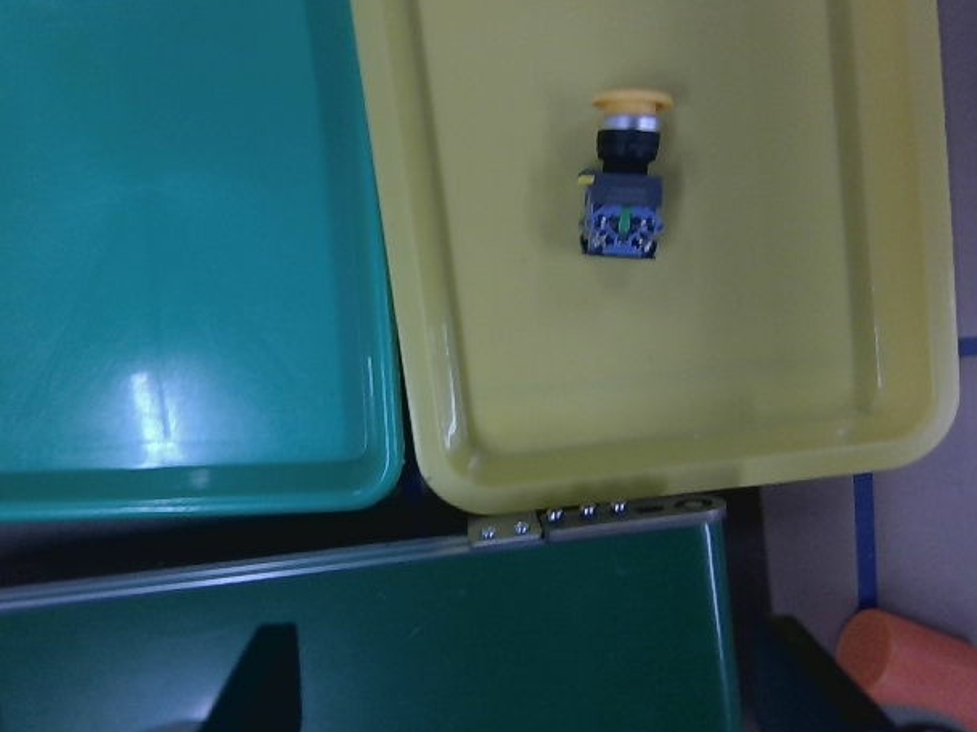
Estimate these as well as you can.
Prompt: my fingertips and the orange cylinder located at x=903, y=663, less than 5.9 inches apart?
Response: No.

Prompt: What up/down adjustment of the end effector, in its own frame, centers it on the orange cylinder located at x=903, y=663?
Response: Down: 4.2 inches.

